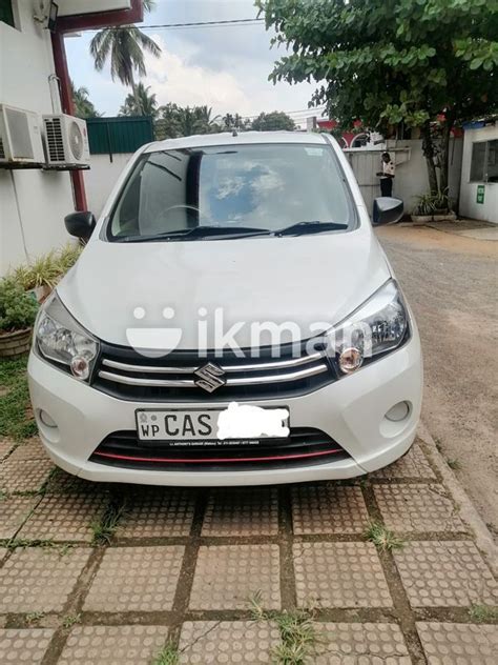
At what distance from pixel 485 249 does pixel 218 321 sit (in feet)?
26.5

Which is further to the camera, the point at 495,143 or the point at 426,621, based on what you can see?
the point at 495,143

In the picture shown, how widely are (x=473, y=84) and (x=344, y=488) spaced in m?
11.4

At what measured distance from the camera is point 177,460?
6.27 ft

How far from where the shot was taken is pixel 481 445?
2756mm

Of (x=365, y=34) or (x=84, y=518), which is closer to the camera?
(x=84, y=518)

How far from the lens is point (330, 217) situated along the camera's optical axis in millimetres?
2732

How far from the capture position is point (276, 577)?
5.98 feet

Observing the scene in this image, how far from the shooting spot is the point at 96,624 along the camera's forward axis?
5.44 feet

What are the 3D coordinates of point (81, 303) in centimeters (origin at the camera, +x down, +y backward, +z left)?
(-12, -212, 70)

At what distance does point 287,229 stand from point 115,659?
6.49 ft

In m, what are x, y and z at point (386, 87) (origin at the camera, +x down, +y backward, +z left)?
(-5.39, -11.21, -3.02)

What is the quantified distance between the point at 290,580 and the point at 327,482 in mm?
573

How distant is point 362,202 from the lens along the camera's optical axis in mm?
2840

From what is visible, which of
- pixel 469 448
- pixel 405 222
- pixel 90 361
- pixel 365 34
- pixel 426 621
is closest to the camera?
pixel 426 621

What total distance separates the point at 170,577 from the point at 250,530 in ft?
1.21

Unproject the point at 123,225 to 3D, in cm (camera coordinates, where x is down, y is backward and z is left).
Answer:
(-60, -287, 71)

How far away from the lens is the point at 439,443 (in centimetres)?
279

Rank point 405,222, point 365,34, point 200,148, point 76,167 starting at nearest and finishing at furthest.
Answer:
point 200,148, point 76,167, point 365,34, point 405,222

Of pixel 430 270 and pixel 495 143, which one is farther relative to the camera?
pixel 495 143

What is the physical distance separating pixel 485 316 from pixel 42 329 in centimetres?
431

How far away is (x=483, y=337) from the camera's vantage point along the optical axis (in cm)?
439

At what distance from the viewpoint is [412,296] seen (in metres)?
5.86
